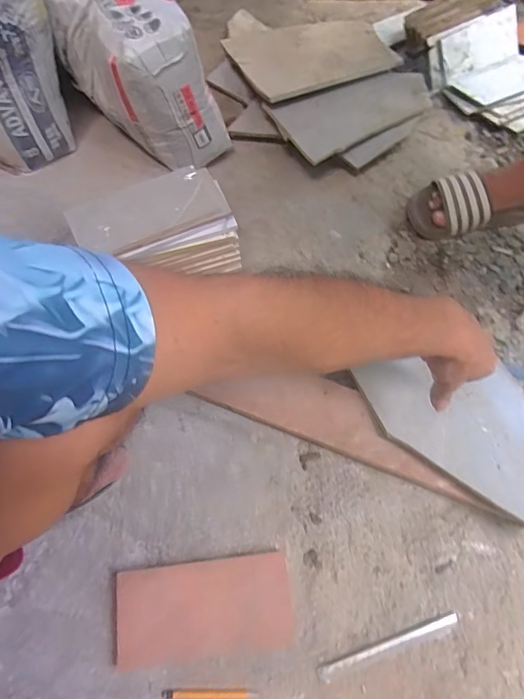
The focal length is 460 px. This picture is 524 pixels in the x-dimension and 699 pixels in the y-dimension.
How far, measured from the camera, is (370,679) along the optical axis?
534mm

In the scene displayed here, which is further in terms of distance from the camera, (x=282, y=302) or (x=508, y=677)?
(x=508, y=677)

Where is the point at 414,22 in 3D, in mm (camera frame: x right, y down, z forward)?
(314, -674, 941)

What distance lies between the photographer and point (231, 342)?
27.1 centimetres

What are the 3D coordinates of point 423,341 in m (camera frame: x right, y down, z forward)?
(0.134, -0.007, 0.384)

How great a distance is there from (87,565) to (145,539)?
0.075m

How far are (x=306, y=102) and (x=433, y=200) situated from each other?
300mm

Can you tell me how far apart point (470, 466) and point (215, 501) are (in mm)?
329

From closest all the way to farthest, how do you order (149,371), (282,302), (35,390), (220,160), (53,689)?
1. (35,390)
2. (149,371)
3. (282,302)
4. (53,689)
5. (220,160)

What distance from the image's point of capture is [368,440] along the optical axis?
61.9cm

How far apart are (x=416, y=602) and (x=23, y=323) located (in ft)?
1.877

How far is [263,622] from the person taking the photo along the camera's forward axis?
0.552m

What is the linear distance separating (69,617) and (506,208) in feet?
2.968

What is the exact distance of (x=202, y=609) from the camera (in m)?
0.549

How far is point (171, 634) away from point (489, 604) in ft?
1.257

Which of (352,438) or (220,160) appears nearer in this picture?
(352,438)

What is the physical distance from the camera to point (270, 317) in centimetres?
27.9

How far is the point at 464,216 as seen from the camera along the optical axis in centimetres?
80.5

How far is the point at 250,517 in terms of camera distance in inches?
23.64

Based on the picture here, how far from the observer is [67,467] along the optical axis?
259 mm

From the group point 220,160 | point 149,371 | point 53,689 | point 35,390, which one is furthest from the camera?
point 220,160

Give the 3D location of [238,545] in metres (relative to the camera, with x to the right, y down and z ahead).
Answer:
(-0.029, 0.244, 0.582)

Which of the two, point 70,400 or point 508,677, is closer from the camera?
point 70,400
